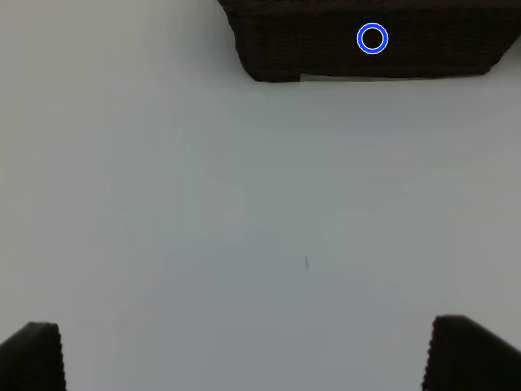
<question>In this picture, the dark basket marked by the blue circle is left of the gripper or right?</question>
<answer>right</answer>
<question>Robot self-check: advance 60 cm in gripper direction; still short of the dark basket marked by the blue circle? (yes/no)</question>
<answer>No.</answer>
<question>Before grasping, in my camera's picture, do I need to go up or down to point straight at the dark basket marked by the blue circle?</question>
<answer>up</answer>
